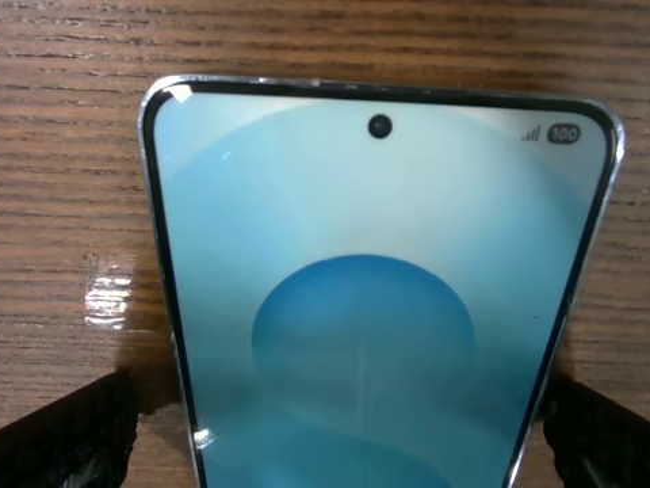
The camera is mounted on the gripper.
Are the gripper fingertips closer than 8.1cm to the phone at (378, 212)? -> Yes.
